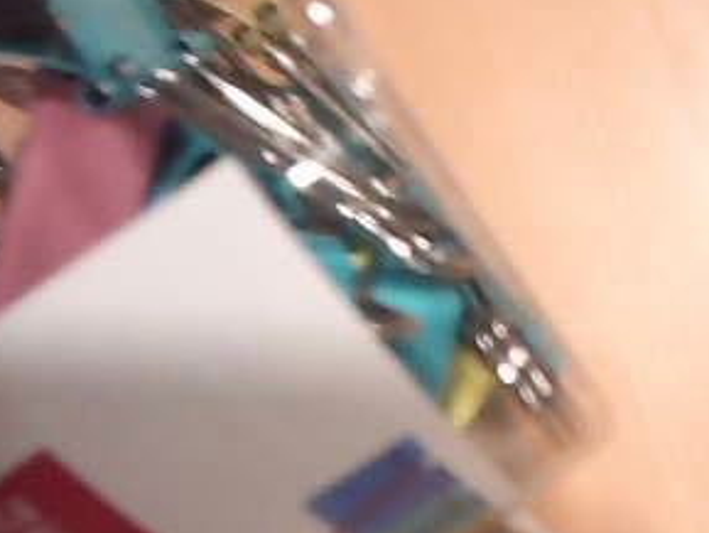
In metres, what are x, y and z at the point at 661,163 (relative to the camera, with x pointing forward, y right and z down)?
(0.283, 0.079, -0.027)

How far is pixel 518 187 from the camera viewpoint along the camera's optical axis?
29.1 cm

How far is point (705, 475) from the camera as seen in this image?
0.780 ft

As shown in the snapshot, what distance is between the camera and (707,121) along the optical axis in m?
0.286

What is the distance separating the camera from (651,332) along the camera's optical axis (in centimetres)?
25.9

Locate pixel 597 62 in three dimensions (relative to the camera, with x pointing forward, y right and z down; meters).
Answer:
(0.306, 0.067, -0.056)

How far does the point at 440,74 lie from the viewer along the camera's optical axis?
1.042ft

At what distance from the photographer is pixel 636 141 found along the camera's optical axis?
0.949 ft

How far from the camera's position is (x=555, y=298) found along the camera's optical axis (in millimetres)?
270

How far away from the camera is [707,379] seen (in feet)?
0.818

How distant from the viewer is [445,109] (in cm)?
31.1

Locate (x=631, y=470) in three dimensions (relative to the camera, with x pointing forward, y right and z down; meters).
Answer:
(0.243, 0.062, 0.046)
